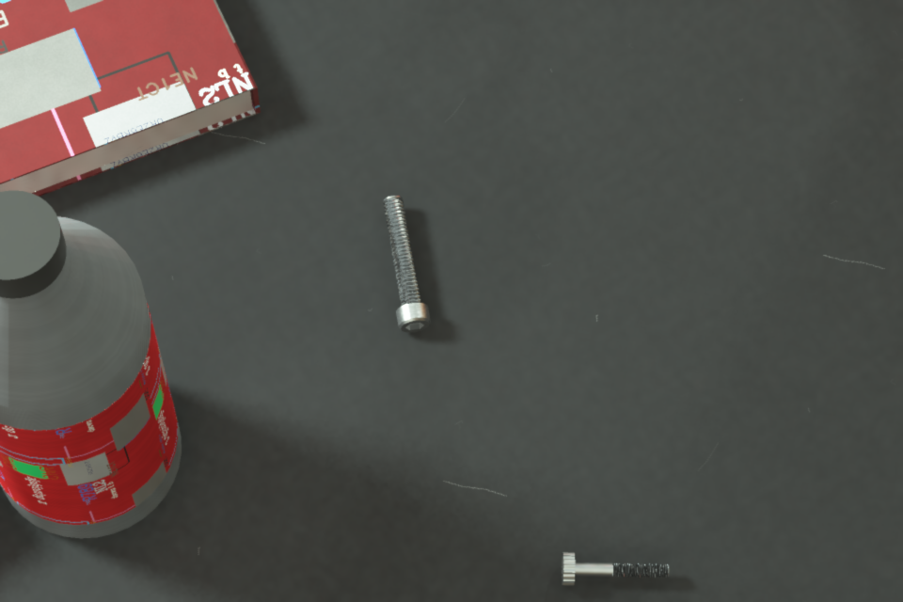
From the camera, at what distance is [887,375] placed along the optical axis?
0.840m

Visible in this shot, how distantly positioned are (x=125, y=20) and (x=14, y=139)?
0.221 feet

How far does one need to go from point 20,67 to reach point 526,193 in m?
0.205

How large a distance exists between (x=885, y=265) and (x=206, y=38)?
0.281m

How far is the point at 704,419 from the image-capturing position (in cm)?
83.2

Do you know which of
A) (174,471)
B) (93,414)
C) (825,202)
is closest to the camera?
(93,414)

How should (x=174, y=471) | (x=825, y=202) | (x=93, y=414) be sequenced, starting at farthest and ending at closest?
(x=825, y=202) → (x=174, y=471) → (x=93, y=414)

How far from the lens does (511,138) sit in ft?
2.893

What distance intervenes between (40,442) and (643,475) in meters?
0.229

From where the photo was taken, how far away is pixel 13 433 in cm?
71.7

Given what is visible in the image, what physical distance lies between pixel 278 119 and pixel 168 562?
188 mm

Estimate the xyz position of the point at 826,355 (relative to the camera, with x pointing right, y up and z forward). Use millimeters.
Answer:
(143, -21, 844)

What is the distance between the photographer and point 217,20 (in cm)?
87.9

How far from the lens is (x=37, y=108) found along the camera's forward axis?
861 millimetres

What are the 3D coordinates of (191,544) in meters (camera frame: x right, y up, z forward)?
(-0.095, -0.089, 0.808)

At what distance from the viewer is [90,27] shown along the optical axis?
0.877 m

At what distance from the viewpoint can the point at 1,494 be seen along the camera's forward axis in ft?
2.673

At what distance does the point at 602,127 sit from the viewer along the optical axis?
884mm

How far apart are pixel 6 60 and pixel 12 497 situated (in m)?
0.182

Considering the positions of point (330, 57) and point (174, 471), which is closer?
point (174, 471)

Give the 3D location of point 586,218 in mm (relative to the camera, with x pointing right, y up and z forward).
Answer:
(53, 32, 867)

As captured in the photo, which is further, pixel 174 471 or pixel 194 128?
pixel 194 128

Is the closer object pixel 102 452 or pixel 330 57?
pixel 102 452
